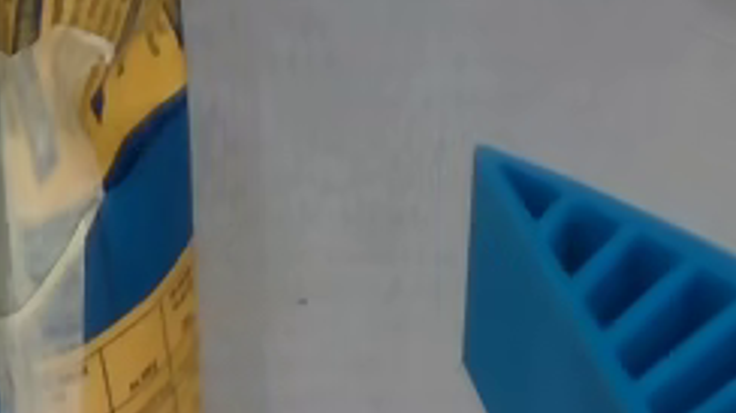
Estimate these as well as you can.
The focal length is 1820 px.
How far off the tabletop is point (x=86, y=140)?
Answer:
Measured up from the tabletop, point (x=86, y=140) is at 1.2 inches.
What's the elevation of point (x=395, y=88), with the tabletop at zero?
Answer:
Point (x=395, y=88) is 0.0 inches above the tabletop.
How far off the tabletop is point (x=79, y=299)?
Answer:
Point (x=79, y=299) is 1.4 inches above the tabletop.
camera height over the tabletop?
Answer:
The lens's height over the tabletop is 9.5 inches.
